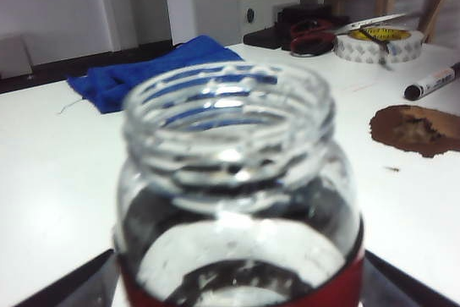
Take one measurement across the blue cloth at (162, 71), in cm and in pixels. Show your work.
True size ≈ 20.8 cm
Edges: (82, 96), (231, 51)
Size in pixels = √((231 - 82)² + (96 - 51)²) = 156 px
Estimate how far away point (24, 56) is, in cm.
292.5
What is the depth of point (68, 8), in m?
3.07
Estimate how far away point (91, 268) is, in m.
0.09
